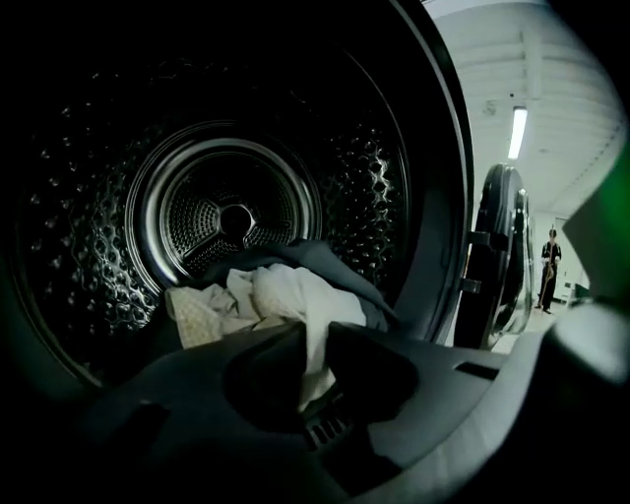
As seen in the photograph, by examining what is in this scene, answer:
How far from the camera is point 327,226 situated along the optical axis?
1.692 feet

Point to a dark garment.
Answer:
(340, 263)

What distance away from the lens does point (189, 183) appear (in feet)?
1.007

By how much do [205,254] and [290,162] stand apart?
1.246ft

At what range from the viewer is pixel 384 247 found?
34.1 centimetres

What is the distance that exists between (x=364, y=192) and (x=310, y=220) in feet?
0.721

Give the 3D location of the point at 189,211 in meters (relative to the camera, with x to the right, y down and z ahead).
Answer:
(-0.340, -0.107, 0.321)

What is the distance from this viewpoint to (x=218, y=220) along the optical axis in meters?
0.370

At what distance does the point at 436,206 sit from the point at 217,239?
0.498 meters

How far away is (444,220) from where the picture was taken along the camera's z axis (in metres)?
0.167

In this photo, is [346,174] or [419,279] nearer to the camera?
[419,279]

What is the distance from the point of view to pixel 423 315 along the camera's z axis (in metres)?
0.170

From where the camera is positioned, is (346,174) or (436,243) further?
(346,174)

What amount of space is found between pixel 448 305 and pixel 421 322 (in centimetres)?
4.5

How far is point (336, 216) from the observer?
1.566 ft

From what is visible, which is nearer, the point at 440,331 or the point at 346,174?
the point at 440,331

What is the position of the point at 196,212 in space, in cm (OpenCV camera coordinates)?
(-32.4, -10.5, 33.2)

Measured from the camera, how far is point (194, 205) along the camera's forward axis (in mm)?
326
